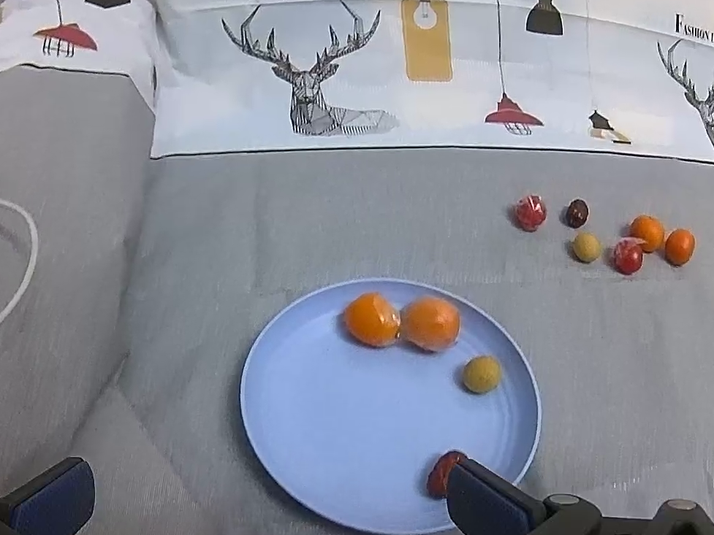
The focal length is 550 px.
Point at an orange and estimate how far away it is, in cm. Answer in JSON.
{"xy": [430, 323], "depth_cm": 37.2}
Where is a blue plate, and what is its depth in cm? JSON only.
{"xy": [348, 425], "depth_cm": 35.4}
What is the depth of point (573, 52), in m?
0.580
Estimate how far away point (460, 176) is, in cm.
53.0
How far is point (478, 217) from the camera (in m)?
0.490
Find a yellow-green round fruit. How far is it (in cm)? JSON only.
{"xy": [482, 373], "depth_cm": 35.5}
